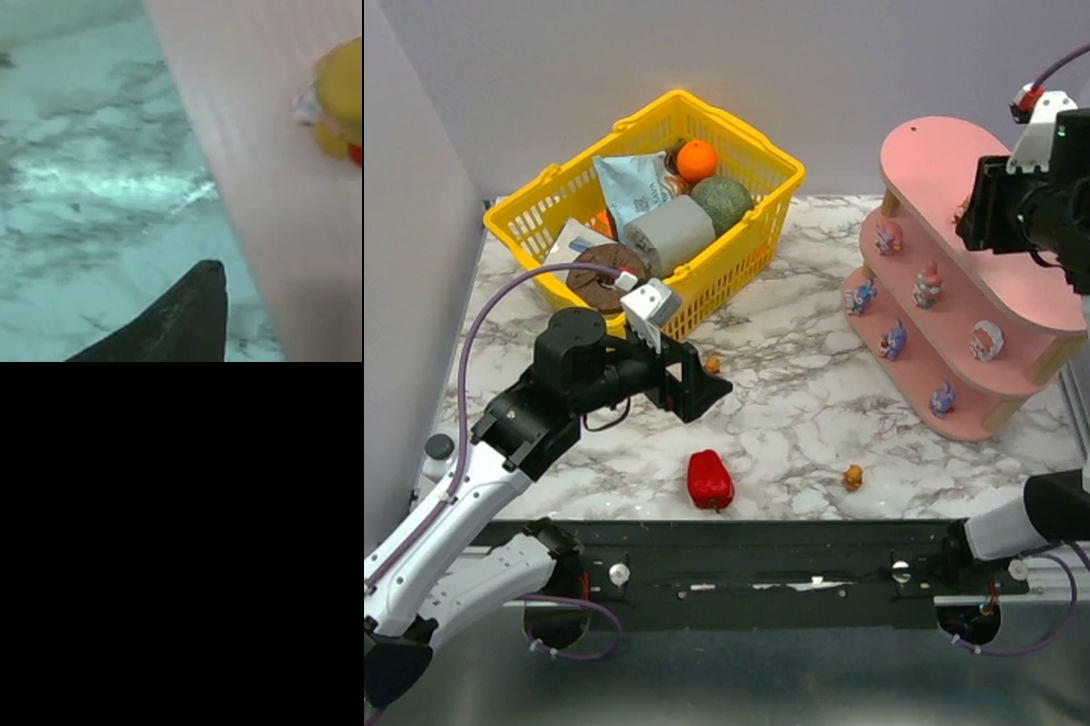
Input: Say the depth of point x=163, y=38. Answer in meters. Number only.
Output: 0.194
Input: At what distance from the camera does point x=57, y=296 appear? Answer in meters. Number only.
Output: 0.574
Input: Tell me the distance from the viewpoint to point x=110, y=164. Answer in meters. Number only.
Output: 0.574
Input: Between point x=217, y=230 and point x=2, y=121, what's the distance? Answer in meters. Number only.
Output: 0.184
Input: What's the z-distance of point x=2, y=121 from the camera? Answer in meters. Number only.
Output: 0.596
Input: In this picture, how far from the camera is point x=217, y=230? Answer in meters. Number only.
Output: 0.551
Input: If I'm looking through this camera, how far away is point x=83, y=261? Answer in meters. Number only.
Output: 0.572
Input: How far back from the lens is point x=8, y=176? Answer in meters. Number only.
Output: 0.591
